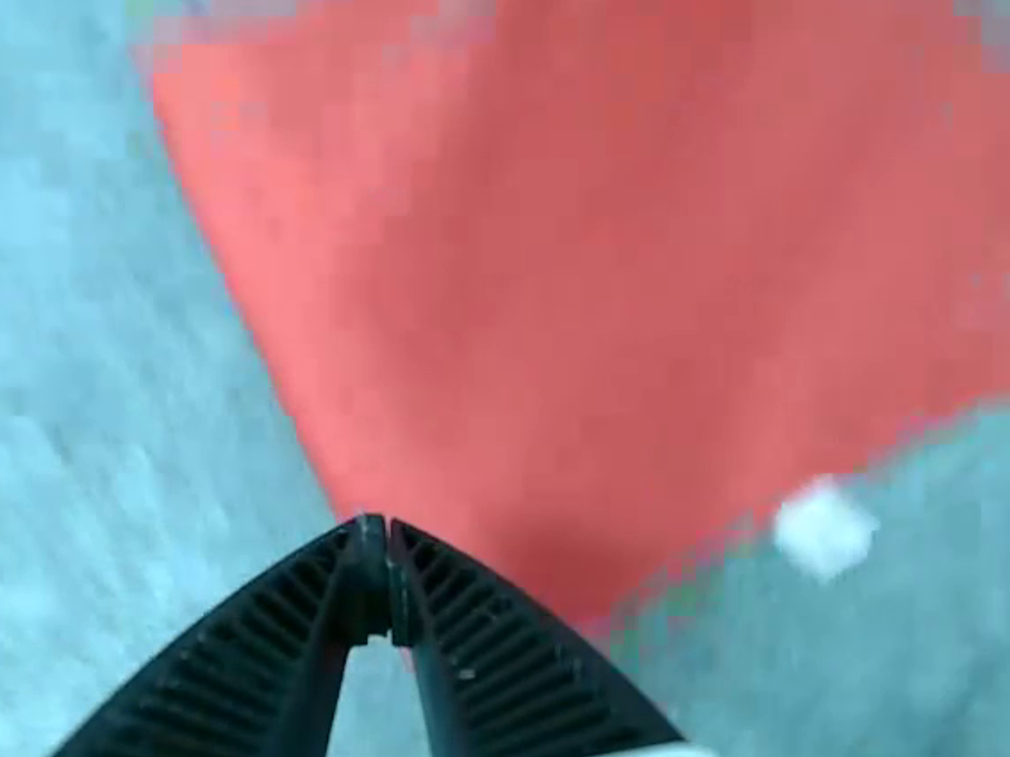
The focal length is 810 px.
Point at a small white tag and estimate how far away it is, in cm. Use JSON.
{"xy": [821, 531], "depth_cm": 21.1}
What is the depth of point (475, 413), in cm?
20.5
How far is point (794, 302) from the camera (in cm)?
20.8
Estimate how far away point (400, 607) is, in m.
0.116
